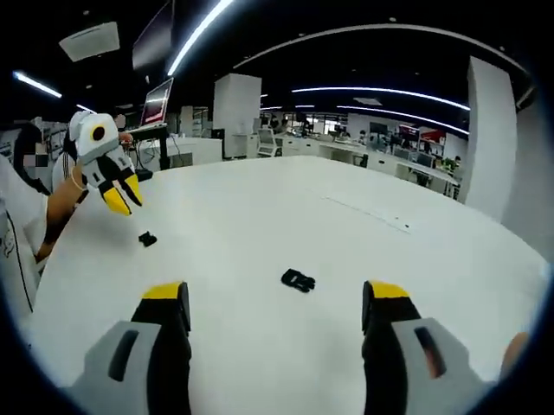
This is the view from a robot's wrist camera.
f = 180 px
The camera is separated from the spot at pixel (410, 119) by 360 centimeters.
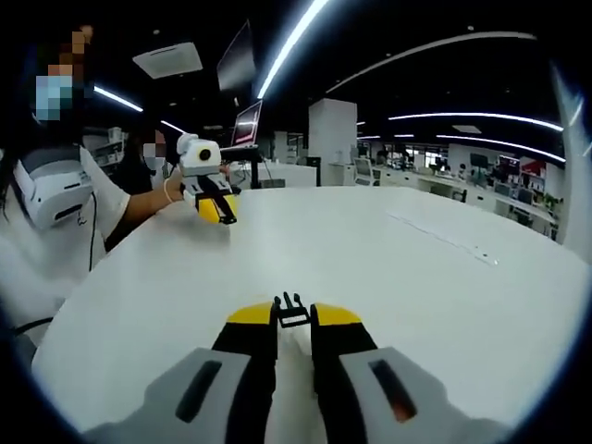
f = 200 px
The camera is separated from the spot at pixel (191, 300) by 16 centimeters.
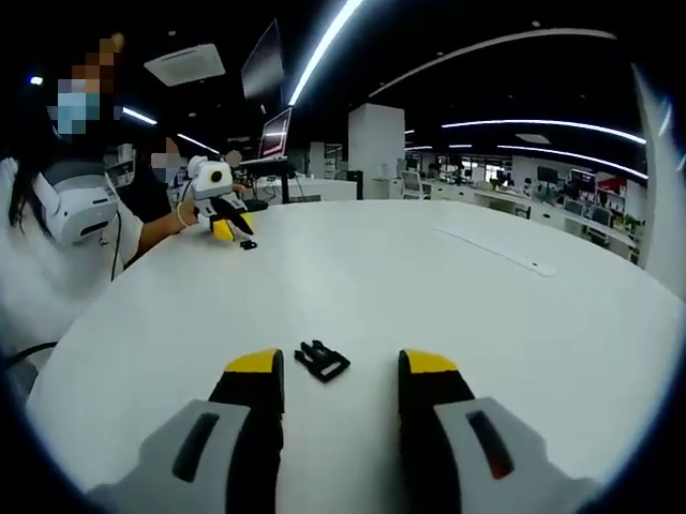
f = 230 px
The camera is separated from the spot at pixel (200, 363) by 12 centimeters.
